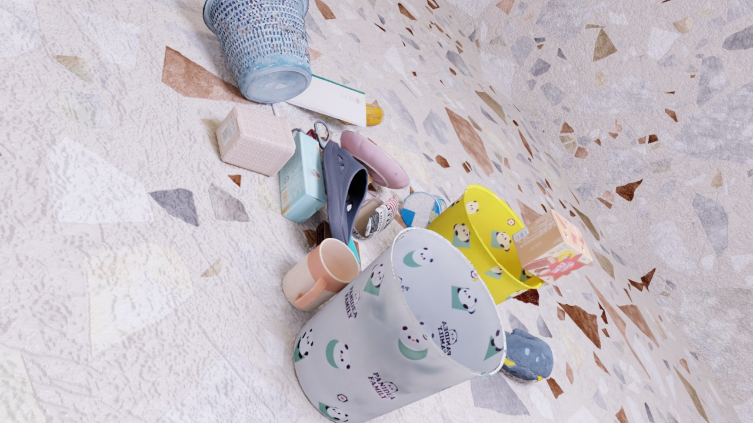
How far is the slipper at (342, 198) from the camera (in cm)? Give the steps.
Opposite edges: (336, 142), (346, 243)
Actual span parallel to the image plane ≈ 19.2 cm
Span in the image = √((346 − 336)² + (243 − 142)²) = 101 px
Focal length ≈ 540 px
Distance from the camera = focal length × actual span ÷ span in the image = 540 × 19.2 ÷ 101 = 102.7 cm
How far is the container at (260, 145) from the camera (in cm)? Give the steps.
Opposite edges: (217, 128), (294, 152)
Actual span parallel to the image plane ≈ 14.9 cm
Span in the image = √((294 − 217)² + (152 − 128)²) = 81 px
Distance from the camera = focal length × actual span ÷ span in the image = 540 × 14.9 ÷ 81 = 99.3 cm
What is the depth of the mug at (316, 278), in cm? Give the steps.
Opposite edges: (288, 302), (350, 249)
Actual span parallel to the image plane ≈ 13.1 cm
Span in the image = √((350 − 288)² + (302 − 249)²) = 82 px
Distance from the camera = focal length × actual span ÷ span in the image = 540 × 13.1 ÷ 82 = 86.3 cm
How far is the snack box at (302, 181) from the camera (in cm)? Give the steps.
Opposite edges: (298, 129), (304, 222)
Actual span parallel to the image plane ≈ 18.0 cm
Span in the image = √((304 − 298)² + (222 − 129)²) = 93 px
Distance from the camera = focal length × actual span ÷ span in the image = 540 × 18.0 ÷ 93 = 104.5 cm
